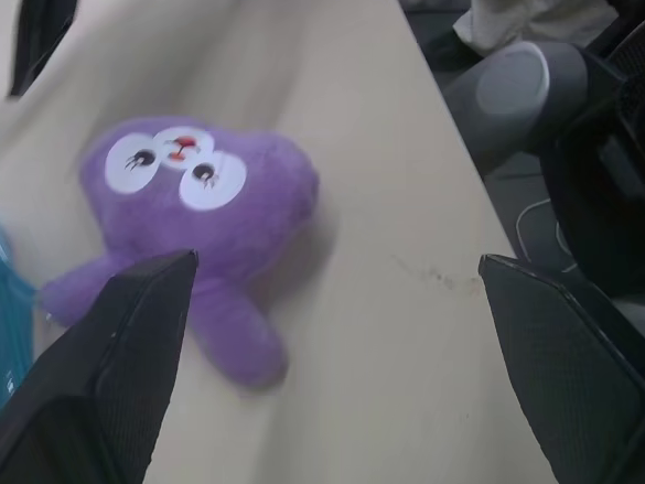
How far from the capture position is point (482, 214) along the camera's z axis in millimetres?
211

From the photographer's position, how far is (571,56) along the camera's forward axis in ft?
1.21

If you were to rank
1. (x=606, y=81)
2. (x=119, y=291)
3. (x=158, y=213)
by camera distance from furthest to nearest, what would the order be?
(x=606, y=81)
(x=158, y=213)
(x=119, y=291)

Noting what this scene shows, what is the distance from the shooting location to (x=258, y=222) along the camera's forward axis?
0.548 feet

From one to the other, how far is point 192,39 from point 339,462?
25.1 centimetres

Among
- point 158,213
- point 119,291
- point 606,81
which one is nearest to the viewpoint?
point 119,291

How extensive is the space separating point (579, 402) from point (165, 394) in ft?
0.23

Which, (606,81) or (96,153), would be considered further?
(606,81)

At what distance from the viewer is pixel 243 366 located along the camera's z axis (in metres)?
0.17

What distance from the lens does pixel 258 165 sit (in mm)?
172

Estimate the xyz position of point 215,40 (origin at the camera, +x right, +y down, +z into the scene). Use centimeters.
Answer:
(-6.7, -12.6, 26.6)

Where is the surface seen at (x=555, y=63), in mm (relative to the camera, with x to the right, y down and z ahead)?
(195, -150, 364)

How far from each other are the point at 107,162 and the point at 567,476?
18.1 centimetres

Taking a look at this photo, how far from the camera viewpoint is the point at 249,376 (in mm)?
172

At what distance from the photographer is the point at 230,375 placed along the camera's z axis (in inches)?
6.79

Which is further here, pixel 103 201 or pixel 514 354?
pixel 103 201

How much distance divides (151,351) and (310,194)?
116mm

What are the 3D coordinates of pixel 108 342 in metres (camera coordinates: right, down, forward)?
(-0.031, 0.014, 0.061)

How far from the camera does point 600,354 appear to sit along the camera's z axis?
6.5 centimetres

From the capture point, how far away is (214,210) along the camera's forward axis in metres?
0.16

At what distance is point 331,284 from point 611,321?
0.13m

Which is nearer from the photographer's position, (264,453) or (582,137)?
(264,453)

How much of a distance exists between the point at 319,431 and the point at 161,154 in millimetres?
127
